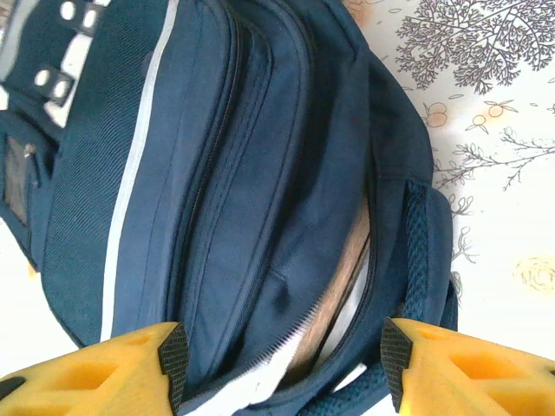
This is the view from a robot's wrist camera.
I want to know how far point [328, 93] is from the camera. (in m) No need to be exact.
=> 0.15 m.
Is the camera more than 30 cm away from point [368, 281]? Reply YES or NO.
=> NO.
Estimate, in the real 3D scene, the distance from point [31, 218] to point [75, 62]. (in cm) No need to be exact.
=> 14 cm.
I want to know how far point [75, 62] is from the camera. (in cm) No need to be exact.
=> 26 cm.
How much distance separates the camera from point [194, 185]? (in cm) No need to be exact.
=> 16 cm.
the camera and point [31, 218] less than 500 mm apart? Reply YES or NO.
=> YES.
